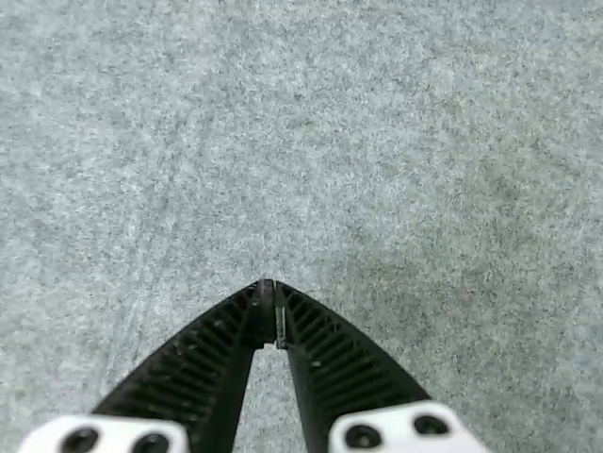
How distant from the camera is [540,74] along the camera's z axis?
8.55 inches

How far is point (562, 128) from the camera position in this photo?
212mm

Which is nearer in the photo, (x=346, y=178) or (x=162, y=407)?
(x=162, y=407)

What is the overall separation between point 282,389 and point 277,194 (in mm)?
87

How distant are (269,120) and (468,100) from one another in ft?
0.325

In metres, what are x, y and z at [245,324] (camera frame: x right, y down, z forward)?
(-0.012, 0.026, 0.111)

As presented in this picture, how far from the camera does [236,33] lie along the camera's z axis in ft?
0.712

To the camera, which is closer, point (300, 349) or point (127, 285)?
point (300, 349)

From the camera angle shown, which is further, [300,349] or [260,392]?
[260,392]

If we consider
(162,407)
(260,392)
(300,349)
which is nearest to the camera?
(162,407)

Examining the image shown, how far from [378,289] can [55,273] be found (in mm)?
147

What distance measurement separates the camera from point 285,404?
7.31 inches

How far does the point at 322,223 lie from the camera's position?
20.1cm

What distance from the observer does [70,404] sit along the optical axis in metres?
0.185

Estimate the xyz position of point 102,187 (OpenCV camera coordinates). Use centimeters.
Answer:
(-8.9, -1.7, 20.3)

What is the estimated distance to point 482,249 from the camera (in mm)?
199

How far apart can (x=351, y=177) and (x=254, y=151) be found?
4.8cm

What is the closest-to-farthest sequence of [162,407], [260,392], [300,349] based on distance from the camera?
[162,407]
[300,349]
[260,392]

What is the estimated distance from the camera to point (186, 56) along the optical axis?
0.704 feet

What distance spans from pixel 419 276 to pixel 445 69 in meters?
0.105

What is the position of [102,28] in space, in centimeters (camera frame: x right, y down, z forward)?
(-9.5, -9.8, 21.7)

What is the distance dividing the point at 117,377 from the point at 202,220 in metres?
0.078

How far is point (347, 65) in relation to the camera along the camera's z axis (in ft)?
0.707
